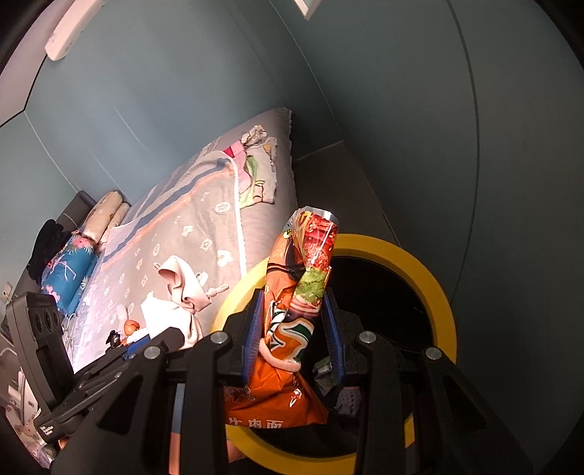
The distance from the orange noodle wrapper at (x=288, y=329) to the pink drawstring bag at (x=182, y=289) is 12.4 cm.
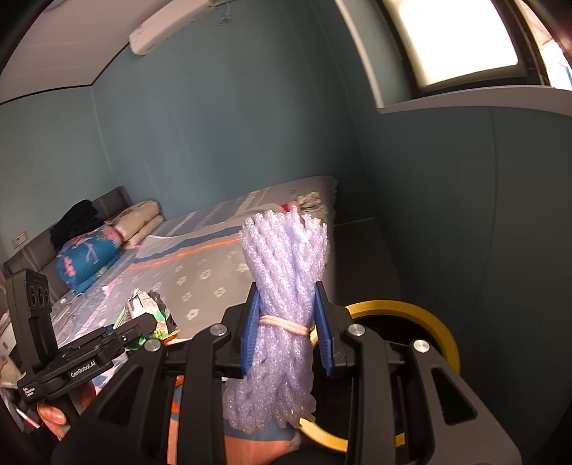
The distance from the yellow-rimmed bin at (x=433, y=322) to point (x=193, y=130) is 211.3 cm.
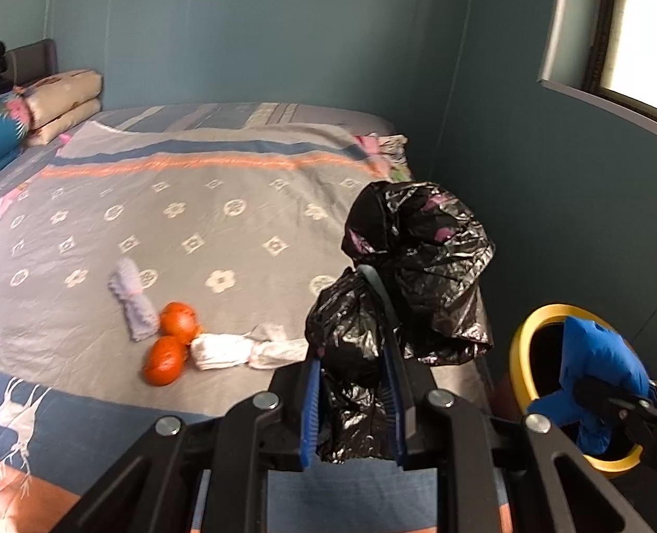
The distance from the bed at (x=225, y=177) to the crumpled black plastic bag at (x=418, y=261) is 68.7 cm.
